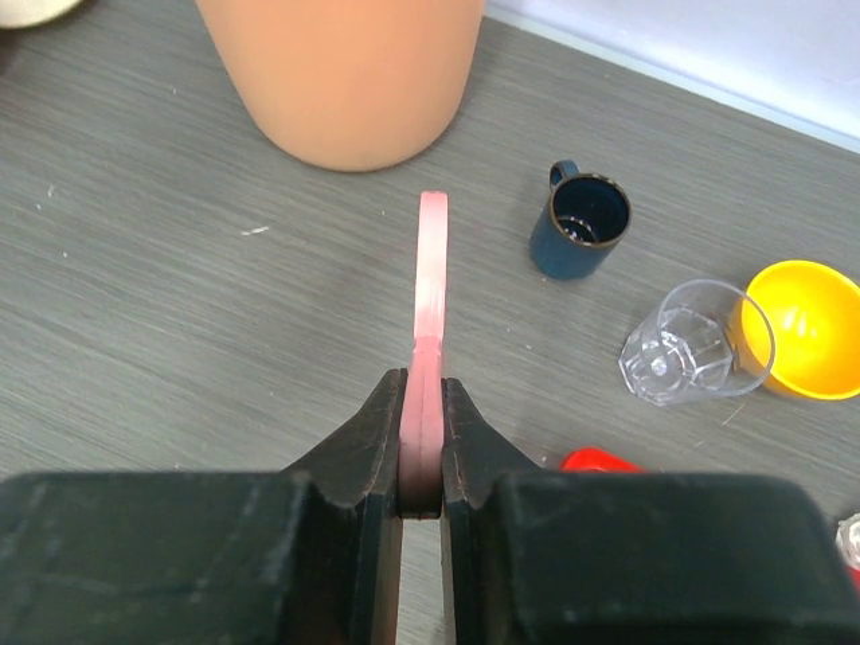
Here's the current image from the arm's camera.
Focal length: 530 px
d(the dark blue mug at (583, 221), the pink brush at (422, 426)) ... 37.9 cm
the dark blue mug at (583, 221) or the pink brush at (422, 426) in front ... the pink brush
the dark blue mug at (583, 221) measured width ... 6.5 cm
